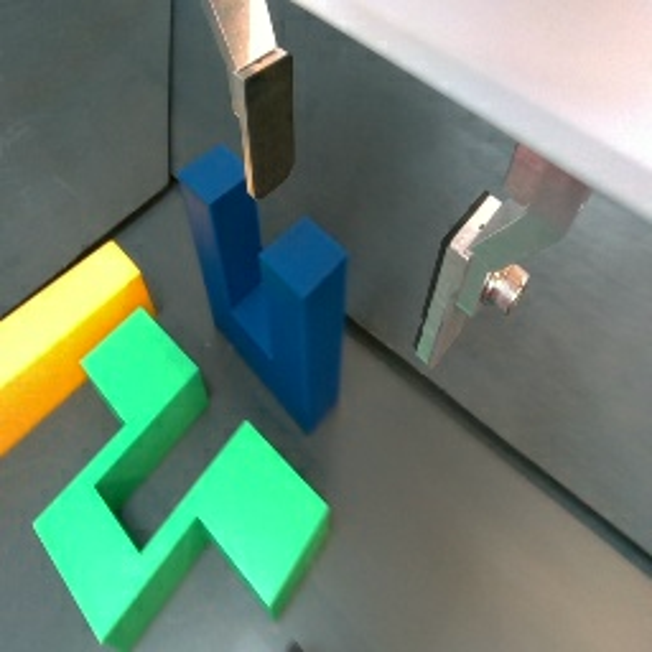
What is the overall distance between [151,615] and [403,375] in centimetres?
18.3

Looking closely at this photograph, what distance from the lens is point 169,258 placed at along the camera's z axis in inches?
12.91

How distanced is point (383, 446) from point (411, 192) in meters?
0.129

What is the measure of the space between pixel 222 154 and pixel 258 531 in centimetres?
15.4

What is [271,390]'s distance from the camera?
0.877 feet

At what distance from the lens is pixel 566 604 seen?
0.209m

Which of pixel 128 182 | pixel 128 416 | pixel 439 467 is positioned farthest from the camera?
pixel 128 182

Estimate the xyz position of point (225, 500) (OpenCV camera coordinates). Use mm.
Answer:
(-47, 66, 203)

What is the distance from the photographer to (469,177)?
25.3cm

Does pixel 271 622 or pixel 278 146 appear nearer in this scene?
pixel 278 146

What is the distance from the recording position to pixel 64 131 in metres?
0.314

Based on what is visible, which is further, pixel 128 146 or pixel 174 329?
pixel 128 146

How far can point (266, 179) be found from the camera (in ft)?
0.440

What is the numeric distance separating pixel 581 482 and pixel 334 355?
15.2 centimetres

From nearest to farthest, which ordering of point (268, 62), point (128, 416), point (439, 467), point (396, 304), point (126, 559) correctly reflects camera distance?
point (268, 62) → point (126, 559) → point (128, 416) → point (439, 467) → point (396, 304)

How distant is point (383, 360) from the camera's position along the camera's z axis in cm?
28.3

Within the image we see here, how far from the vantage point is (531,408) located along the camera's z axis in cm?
23.8

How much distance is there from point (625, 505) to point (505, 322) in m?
0.097

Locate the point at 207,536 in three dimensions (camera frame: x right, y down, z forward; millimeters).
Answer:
(-61, 85, 218)

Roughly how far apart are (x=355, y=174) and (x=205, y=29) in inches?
7.17

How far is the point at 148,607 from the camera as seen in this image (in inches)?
7.69

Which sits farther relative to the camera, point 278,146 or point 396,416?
point 396,416

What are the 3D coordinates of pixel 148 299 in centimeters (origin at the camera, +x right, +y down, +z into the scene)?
(-12.2, -1.6, 28.6)
